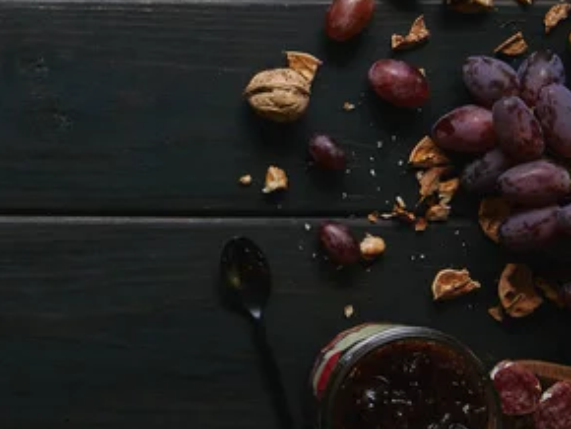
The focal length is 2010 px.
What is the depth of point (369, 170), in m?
1.064
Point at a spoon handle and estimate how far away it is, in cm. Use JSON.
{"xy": [278, 396], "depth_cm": 106.1}
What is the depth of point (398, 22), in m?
1.064
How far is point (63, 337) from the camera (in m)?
1.062
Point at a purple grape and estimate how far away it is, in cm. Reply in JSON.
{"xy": [564, 121], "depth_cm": 102.4}
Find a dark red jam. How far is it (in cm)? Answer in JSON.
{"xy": [410, 418], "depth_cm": 100.1}
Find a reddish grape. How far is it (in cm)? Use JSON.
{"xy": [534, 183], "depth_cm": 102.3}
